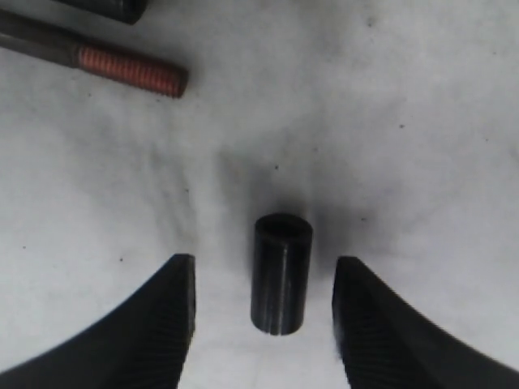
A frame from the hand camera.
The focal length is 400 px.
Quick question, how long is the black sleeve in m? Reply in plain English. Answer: Somewhere around 0.037 m.
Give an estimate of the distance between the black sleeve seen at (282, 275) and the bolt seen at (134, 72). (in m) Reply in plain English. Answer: approx 0.070 m
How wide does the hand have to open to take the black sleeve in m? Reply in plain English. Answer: About 0.017 m across.
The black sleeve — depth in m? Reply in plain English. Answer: The depth is 0.115 m.
